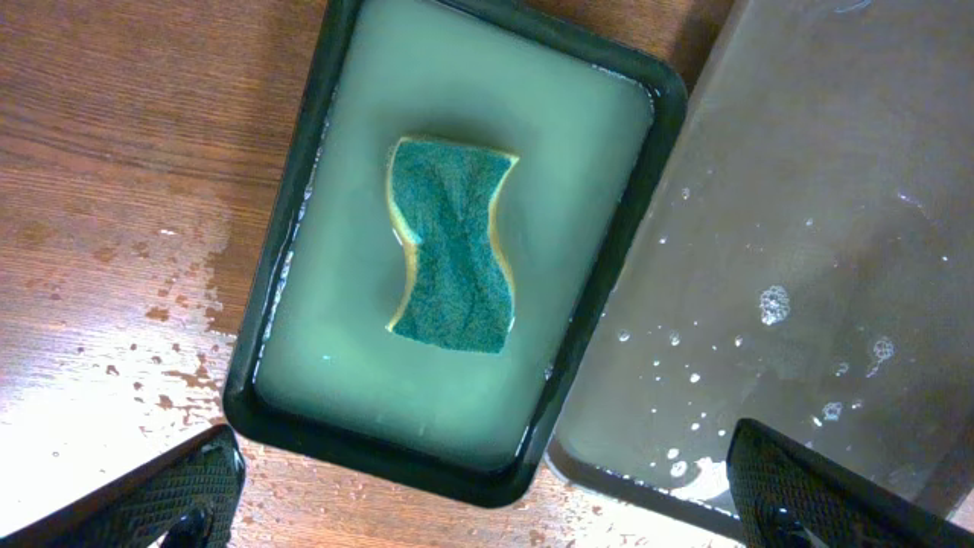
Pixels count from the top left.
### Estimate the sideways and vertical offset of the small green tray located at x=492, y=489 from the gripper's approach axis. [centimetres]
In gripper coordinates, pointing the fingers straight at the small green tray located at x=492, y=489 calls for a shift of 0.2 centimetres to the right and 19.6 centimetres down.

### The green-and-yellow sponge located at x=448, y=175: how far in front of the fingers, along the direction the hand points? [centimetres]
The green-and-yellow sponge located at x=448, y=175 lies ahead of the gripper tips, along the gripper axis, by 19.2 centimetres.

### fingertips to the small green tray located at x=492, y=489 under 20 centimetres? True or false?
false

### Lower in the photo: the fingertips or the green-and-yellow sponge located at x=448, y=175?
In the photo, the fingertips appear lower than the green-and-yellow sponge located at x=448, y=175.

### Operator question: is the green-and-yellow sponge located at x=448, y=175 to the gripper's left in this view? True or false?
true

